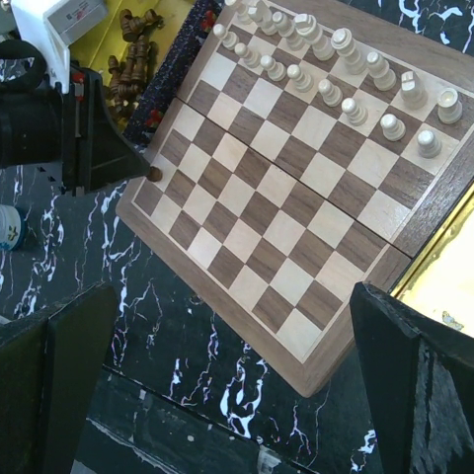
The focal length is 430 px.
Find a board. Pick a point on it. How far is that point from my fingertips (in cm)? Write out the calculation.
Where the fingertips would meet: at (230, 292), depth ≈ 14.9 cm
Board: at (293, 209), depth ≈ 36.6 cm
Ahead = object depth - fingertip depth = 36.6 - 14.9 = 21.7 cm
Right of the fingertips ≈ 4.3 cm
Down from the fingertips ≈ -4.4 cm
Distance = √(ahead² + right² + down²) = √(21.7² + 4.3² + (-4.4)²) = 22.6 cm
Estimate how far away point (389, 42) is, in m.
0.335
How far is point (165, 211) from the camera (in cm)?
43.8
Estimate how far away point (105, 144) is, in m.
0.363
